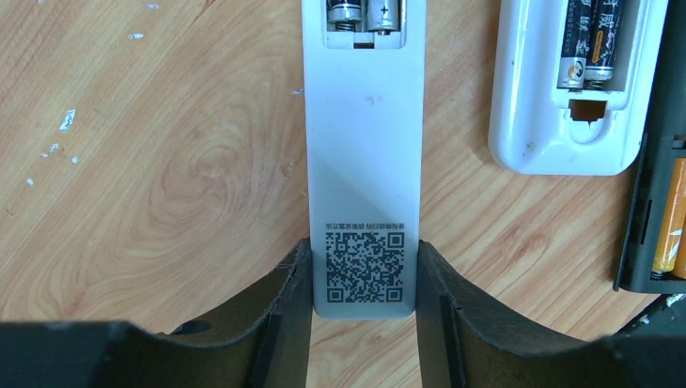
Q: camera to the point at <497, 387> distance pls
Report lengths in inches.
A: Roughly 2.0 inches.
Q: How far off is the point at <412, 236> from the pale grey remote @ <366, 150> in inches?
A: Roughly 1.2 inches.
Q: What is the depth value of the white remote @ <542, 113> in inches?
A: Roughly 4.7 inches.
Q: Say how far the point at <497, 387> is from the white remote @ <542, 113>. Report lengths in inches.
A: Roughly 3.7 inches.
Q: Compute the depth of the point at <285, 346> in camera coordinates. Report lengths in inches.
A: Roughly 3.2 inches.
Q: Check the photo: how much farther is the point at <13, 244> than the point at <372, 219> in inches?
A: Roughly 1.1 inches.
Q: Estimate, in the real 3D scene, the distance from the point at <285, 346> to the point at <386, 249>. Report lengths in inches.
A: Roughly 2.2 inches.
